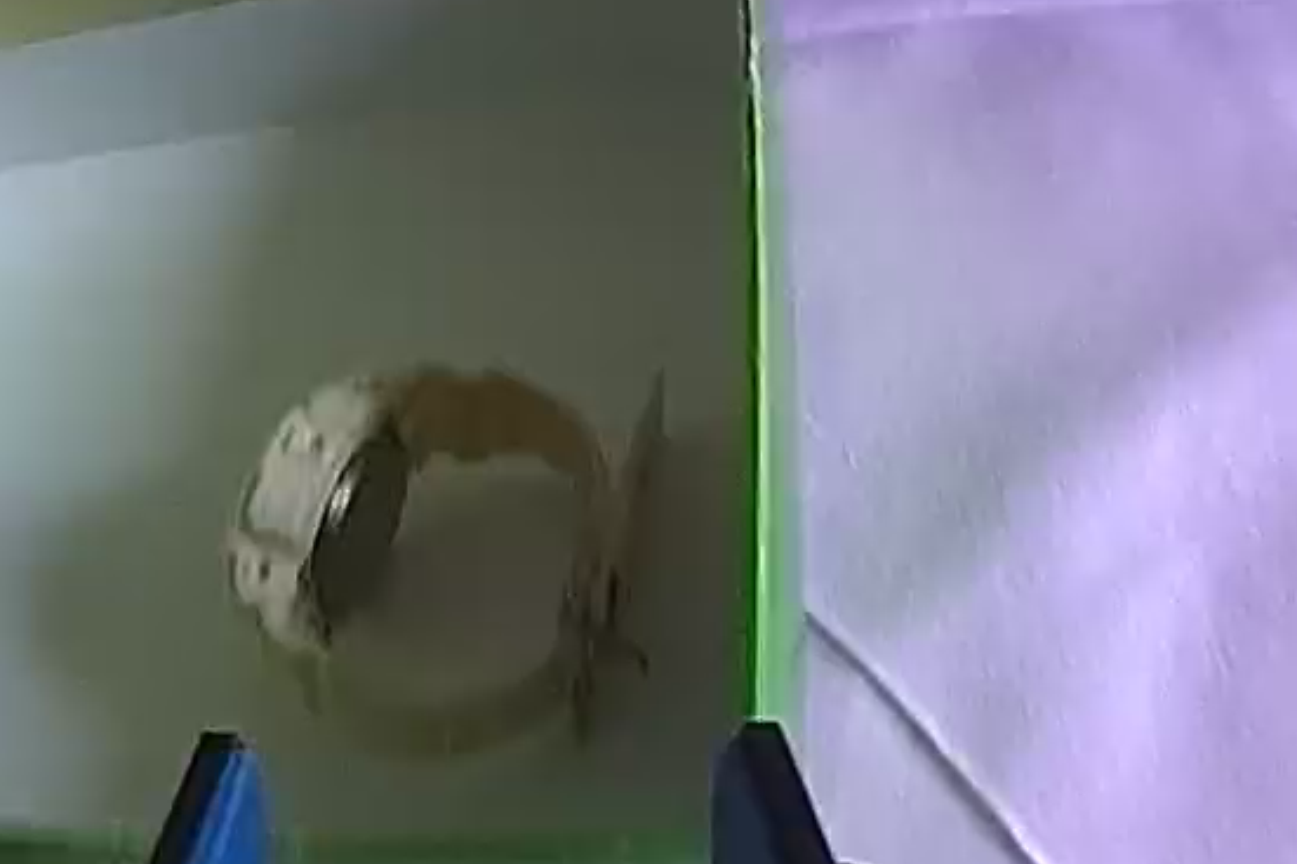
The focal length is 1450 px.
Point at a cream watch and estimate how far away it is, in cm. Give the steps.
Pixel: (344, 457)
Edge pixels: (226, 550), (623, 571)
Size in pixels = sqrt((623 - 226)^2 + (571 - 550)^2) = 398 px
True size: about 6.1 cm
Depth = focal length * true size / size in pixels = 1450 * 6.1 / 398 = 22.2 cm
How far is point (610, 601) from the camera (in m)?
0.225
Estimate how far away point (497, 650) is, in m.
0.237
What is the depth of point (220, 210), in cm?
32.5
